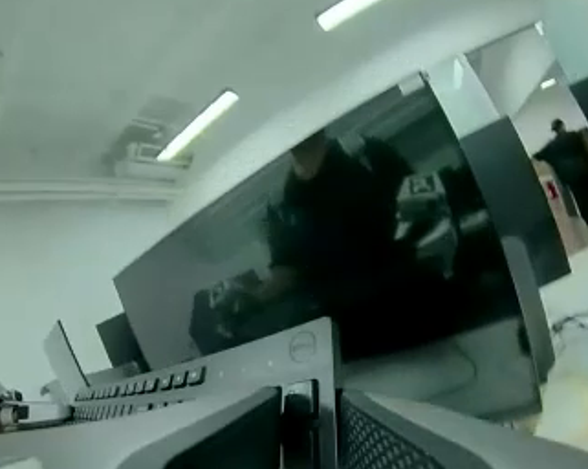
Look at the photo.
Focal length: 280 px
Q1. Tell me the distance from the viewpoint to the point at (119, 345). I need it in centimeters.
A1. 111.8cm.

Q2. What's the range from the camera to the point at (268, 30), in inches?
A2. 109.7in.

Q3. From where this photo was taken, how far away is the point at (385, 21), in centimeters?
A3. 242.4cm.

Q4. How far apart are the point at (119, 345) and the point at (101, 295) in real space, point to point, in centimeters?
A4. 209.5cm.

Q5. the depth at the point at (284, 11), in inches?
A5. 102.2in.

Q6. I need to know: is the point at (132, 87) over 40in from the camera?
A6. Yes.

